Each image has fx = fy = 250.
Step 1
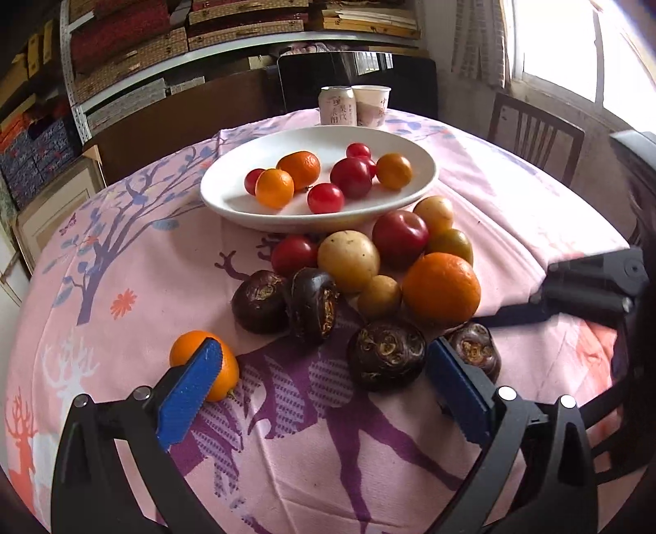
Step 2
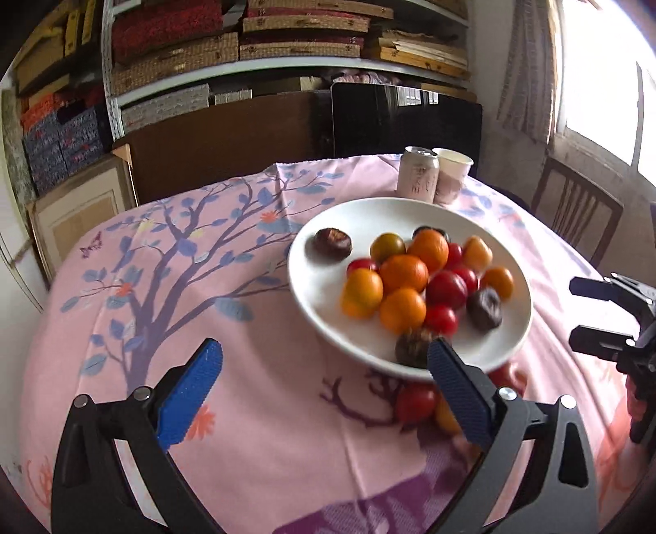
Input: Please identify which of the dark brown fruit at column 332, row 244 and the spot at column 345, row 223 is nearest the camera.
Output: The nearer one is the dark brown fruit at column 332, row 244.
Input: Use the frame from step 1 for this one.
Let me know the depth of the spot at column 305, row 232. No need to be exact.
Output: I'd estimate 181 millimetres.
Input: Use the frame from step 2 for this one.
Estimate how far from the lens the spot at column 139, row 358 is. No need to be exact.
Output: I'd say 181 millimetres.
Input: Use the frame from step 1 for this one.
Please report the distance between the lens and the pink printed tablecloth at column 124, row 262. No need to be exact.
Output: The pink printed tablecloth at column 124, row 262 sits about 208 millimetres away.
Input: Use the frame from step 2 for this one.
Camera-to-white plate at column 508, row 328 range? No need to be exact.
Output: The camera is 182 millimetres from the white plate at column 508, row 328.
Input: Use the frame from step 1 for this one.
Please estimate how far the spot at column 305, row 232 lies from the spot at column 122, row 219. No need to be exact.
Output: Best guess: 298 millimetres.
